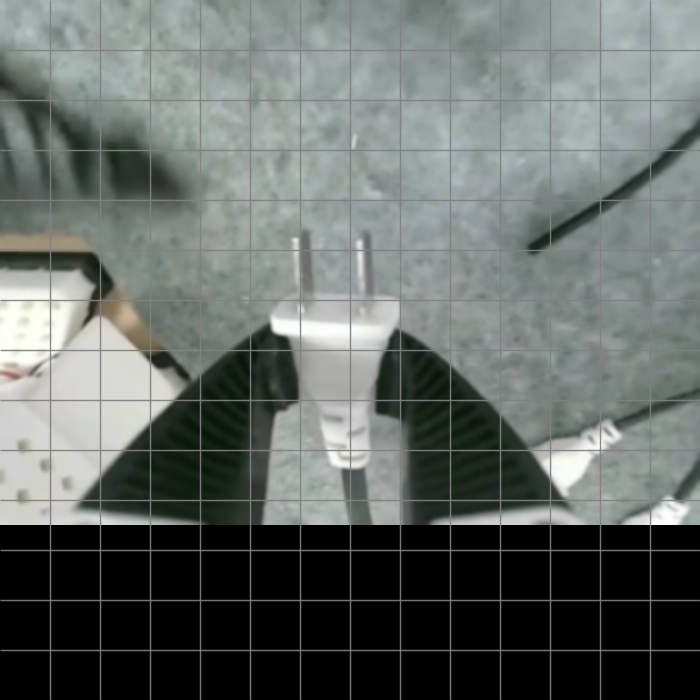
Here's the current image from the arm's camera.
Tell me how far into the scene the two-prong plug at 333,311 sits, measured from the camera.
120 mm.

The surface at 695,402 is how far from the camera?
220 mm.

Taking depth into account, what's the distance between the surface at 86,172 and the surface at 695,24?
199 mm.

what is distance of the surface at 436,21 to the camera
163 mm.

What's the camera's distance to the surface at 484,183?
186 mm.

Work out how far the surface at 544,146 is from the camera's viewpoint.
177 mm.

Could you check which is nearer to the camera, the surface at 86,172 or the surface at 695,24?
The surface at 695,24.

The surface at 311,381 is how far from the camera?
122 mm.

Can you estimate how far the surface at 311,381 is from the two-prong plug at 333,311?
16 mm.

